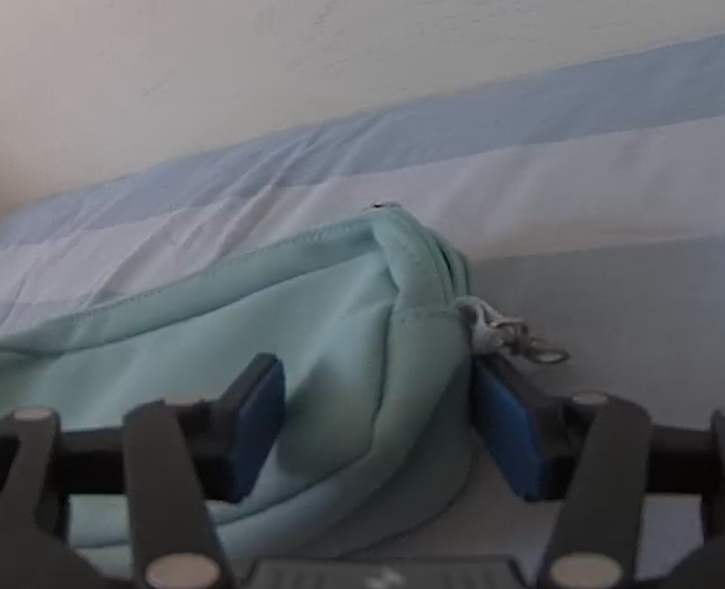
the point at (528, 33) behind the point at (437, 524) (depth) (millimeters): 123
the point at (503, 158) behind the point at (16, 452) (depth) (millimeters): 142
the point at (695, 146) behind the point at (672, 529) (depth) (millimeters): 73
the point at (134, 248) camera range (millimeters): 330
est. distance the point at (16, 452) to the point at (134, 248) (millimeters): 259
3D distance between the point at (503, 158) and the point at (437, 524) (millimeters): 136
